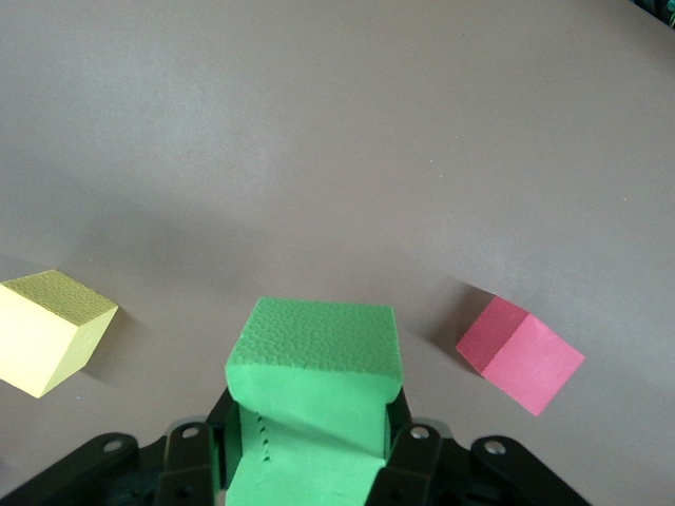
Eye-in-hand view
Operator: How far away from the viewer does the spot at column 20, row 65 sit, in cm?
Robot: 31.3 centimeters
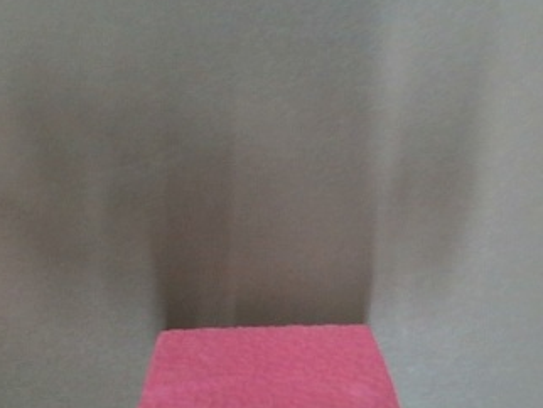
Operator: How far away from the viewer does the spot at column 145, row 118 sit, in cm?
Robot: 18.8 centimeters
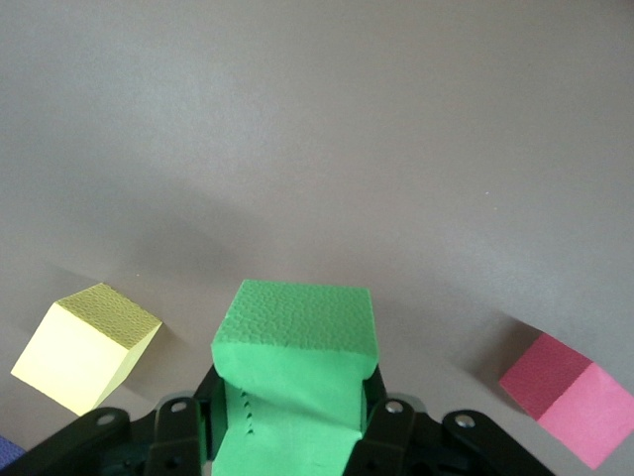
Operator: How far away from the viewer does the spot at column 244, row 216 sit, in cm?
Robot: 31.1 centimeters
